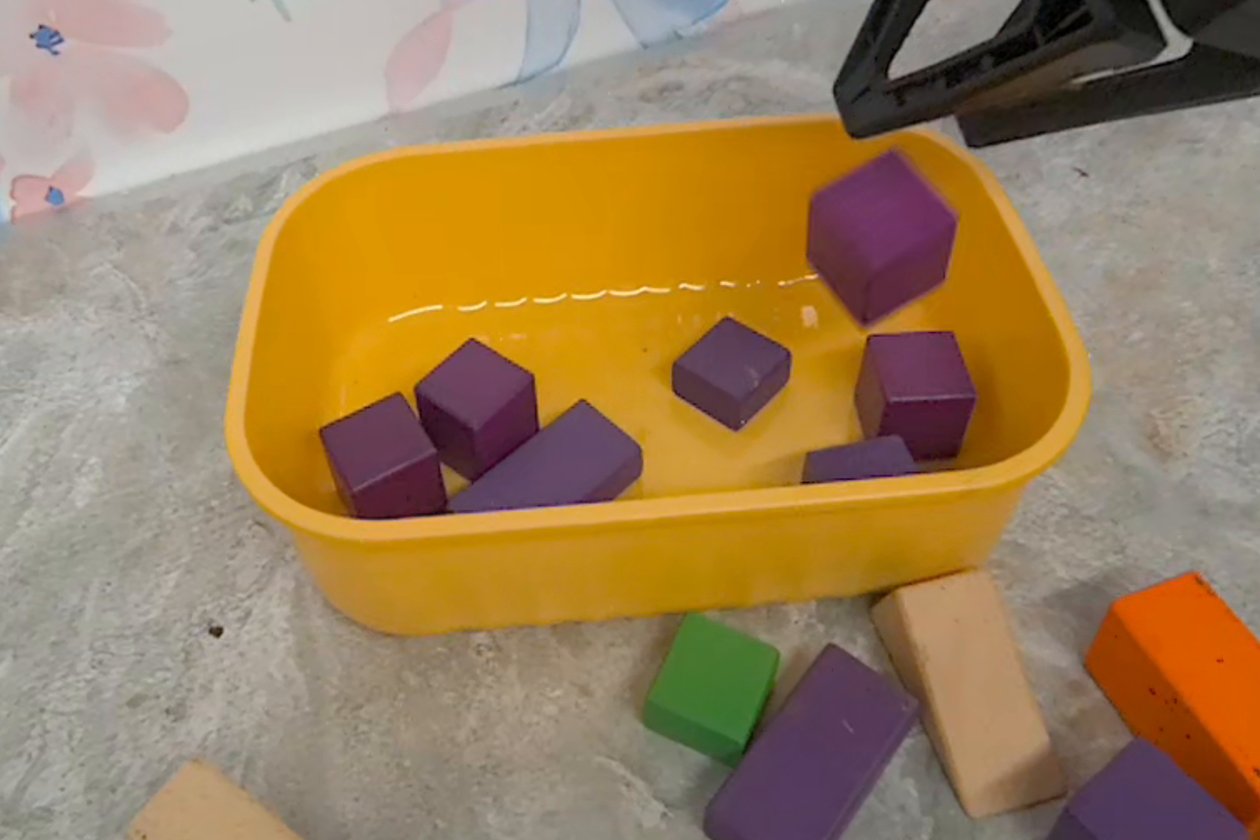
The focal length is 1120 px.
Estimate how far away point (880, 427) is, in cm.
36.2
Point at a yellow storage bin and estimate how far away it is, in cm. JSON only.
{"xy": [579, 250], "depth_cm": 41.7}
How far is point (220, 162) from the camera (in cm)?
53.0
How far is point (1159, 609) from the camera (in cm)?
30.2
